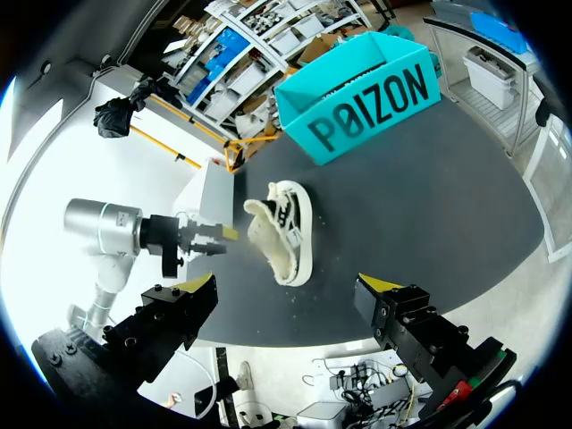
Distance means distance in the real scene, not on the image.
(1) Please estimate how far the spot at pixel (361, 233) lies from the spot at pixel (345, 123).
Solution: Taking depth into account, the spot at pixel (361, 233) and the spot at pixel (345, 123) are 24.0cm apart.
(2) Work out how far the spot at pixel (303, 255) is from the spot at pixel (349, 108).
Solution: Measured in 3D, the distance from the spot at pixel (303, 255) to the spot at pixel (349, 108) is 32.2cm.
(3) Estimate, in the real 3D scene, the distance from the spot at pixel (167, 211) to the spot at pixel (187, 344).
Solution: Measured in 3D, the distance from the spot at pixel (167, 211) to the spot at pixel (187, 344) is 192.6cm.
(4) From where the camera stands, is the spot at pixel (345, 123) or the spot at pixel (167, 211) closer?
Solution: Between the spot at pixel (167, 211) and the spot at pixel (345, 123), the nearer to the camera turns out to be the spot at pixel (345, 123).
(5) Need the farther of the spot at pixel (268, 54) and the spot at pixel (303, 255) from the camera.
Solution: Of the spot at pixel (268, 54) and the spot at pixel (303, 255), the one farther from the camera is the spot at pixel (268, 54).
(6) So how far away from us is the spot at pixel (361, 233) in this picture?
Solution: The spot at pixel (361, 233) sits 34.5cm from the camera.
(7) What depth would a depth sensor at the camera report for the spot at pixel (349, 108)?
Solution: Along the camera's viewing axis, the spot at pixel (349, 108) is 34.1cm out.
(8) In this picture, how far from the camera is the spot at pixel (187, 344)?
Solution: The distance between the lens and the spot at pixel (187, 344) is 7.0cm.
